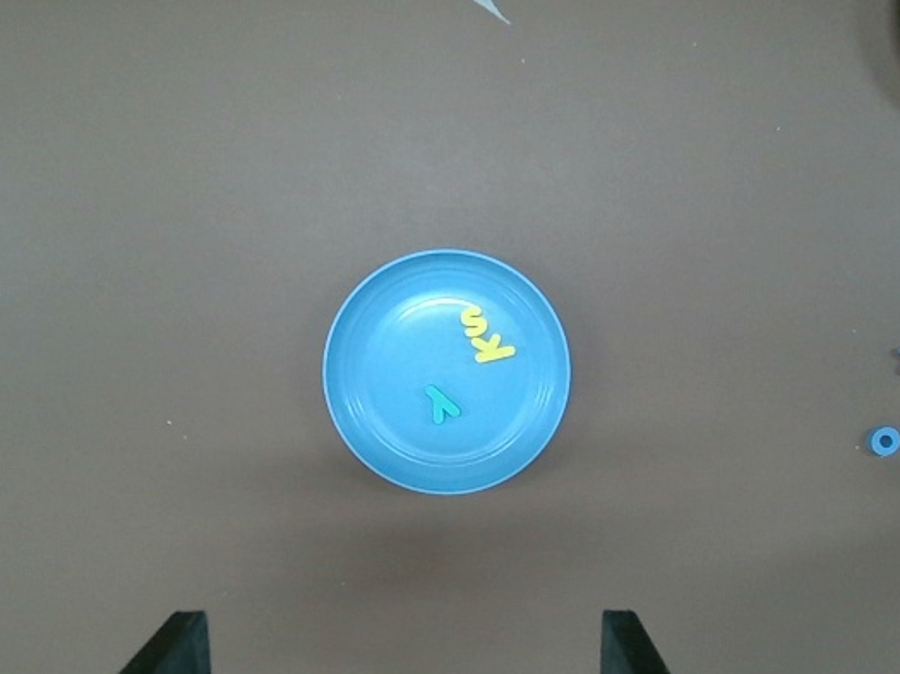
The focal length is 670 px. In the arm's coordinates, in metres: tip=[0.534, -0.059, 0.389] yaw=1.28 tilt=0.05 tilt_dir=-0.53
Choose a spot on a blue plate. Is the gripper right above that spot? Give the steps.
Blue plate: pixel (446, 362)
Where the gripper would land: (442, 385)
Offset right in the picture: about 0.004 m
Offset up in the picture: about 0.019 m
Picture right, in the arm's axes = (cos(yaw), sin(yaw)) = (cos(1.28), sin(1.28)) = (0.287, 0.958)
Picture up, in the arm's axes = (-sin(yaw), cos(yaw)) = (-0.958, 0.287)
Move = offset right * picture right + offset up * picture up = 0.004 * (0.287, 0.958) + 0.019 * (-0.958, 0.287) = (-0.017, 0.009) m
Goal = tip + move = (0.534, -0.059) + (-0.017, 0.009) = (0.517, -0.050) m
Distance to move = sqrt((-0.017)^2 + 0.009^2) = 0.019 m
Lined up (within 0.02 m)? 0.019 < 0.02, so yes
